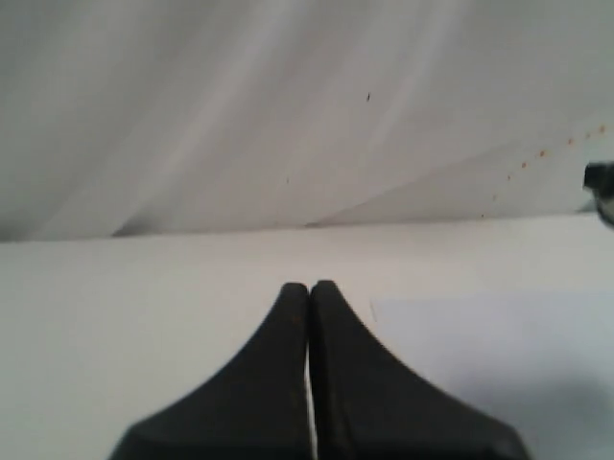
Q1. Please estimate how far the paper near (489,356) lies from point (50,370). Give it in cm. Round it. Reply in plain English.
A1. The vector from the paper near (489,356) to point (50,370) has a length of 43 cm.

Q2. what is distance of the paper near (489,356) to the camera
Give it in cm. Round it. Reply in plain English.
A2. The camera is separated from the paper near (489,356) by 46 cm.

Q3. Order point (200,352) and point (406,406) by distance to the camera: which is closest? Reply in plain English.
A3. Of point (200,352) and point (406,406), the lower depth value goes to point (406,406).

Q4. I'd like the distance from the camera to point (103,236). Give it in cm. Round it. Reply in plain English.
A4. Along the camera's viewing axis, point (103,236) is 75 cm out.

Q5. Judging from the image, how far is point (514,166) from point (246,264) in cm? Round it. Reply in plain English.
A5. Taking depth into account, point (514,166) and point (246,264) are 43 cm apart.

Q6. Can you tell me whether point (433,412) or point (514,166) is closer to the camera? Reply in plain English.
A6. Comparing point (433,412) with point (514,166), the nearer to the camera is point (433,412).

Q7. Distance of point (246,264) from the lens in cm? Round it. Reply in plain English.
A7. In this image, the depth of point (246,264) is roughly 64 cm.

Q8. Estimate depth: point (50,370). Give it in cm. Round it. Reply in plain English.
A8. The camera is separated from point (50,370) by 46 cm.

